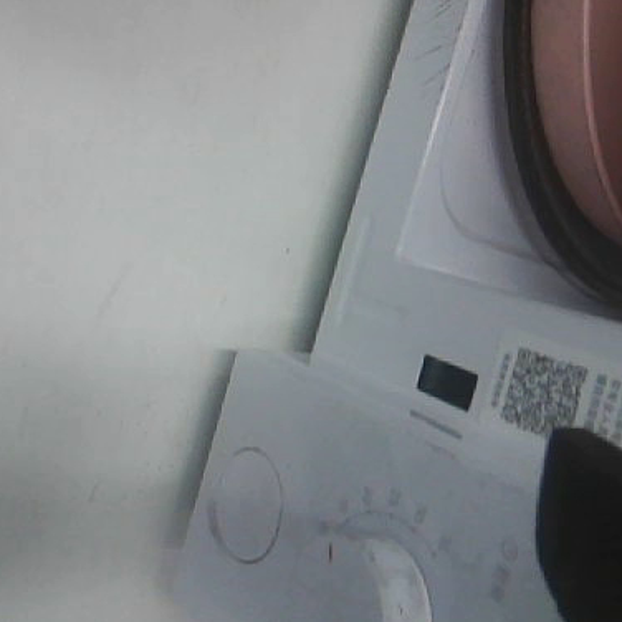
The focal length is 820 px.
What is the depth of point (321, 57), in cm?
31.2
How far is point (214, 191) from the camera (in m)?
0.300
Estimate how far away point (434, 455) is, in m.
0.223
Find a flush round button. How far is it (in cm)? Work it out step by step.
Pixel: (247, 498)
Opposite edges: (233, 556), (263, 453)
Size in the image = sqrt((263 - 233)^2 + (556 - 453)^2) = 107 px
True size ≈ 3.7 cm
Distance from the camera = focal length * true size / size in the image = 820 * 3.7 / 107 = 28.4 cm
